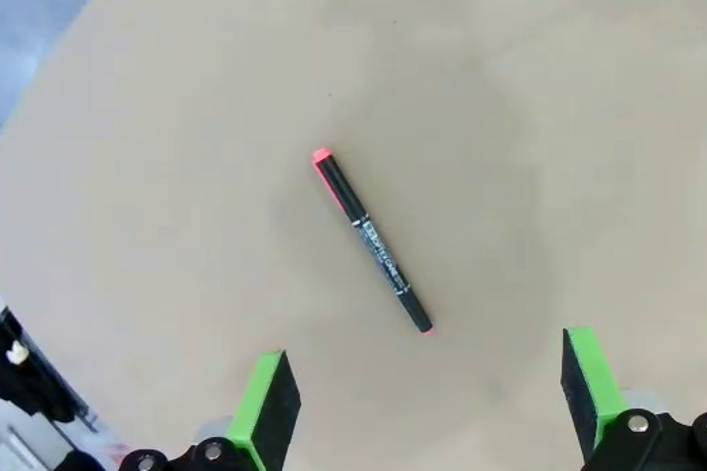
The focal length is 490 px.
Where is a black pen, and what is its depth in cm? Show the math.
Position in the image: (329, 170)
Edges: (318, 151), (427, 332)
Span in the image = sqrt((427 - 318)^2 + (332 - 151)^2) = 211 px
Physical span: about 13.4 cm
Distance from the camera = focal length * physical span / span in the image = 490 * 13.4 / 211 = 31.1 cm
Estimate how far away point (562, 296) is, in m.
0.314
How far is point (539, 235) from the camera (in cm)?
30.2
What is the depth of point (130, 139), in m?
0.289
